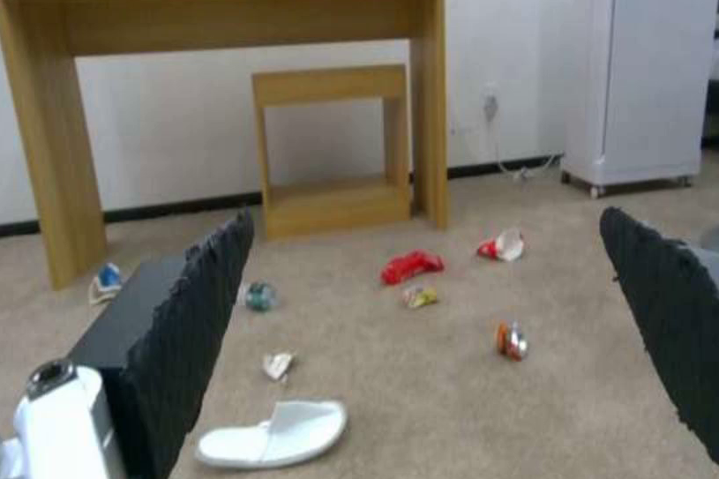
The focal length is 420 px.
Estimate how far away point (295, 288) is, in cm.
130.9
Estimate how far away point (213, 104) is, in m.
1.970
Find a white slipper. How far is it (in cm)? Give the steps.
Location: (302, 429)
Endpoints: (197, 451), (346, 421)
Size in pixels = √((346 - 197)² + (451 - 421)²) = 152 px
True size ≈ 26.5 cm
Depth = focal length · true size / size in pixels = 420 · 26.5 / 152 = 73.2 cm
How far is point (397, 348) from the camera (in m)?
1.018
